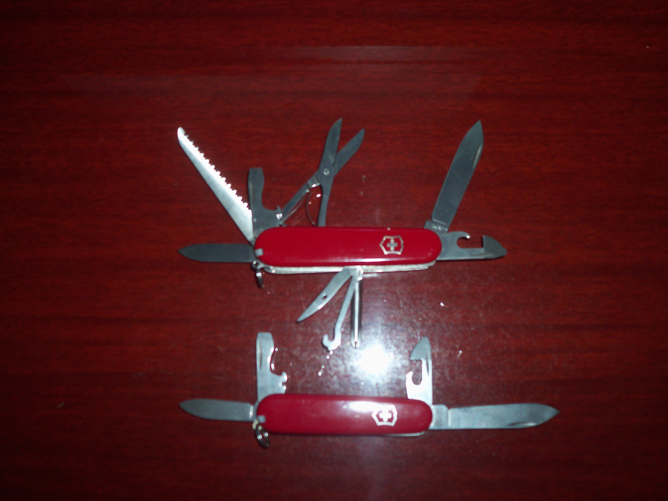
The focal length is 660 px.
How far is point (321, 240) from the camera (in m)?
0.318
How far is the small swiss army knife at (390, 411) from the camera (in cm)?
31.7
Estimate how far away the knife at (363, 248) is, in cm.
32.8
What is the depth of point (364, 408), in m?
0.310
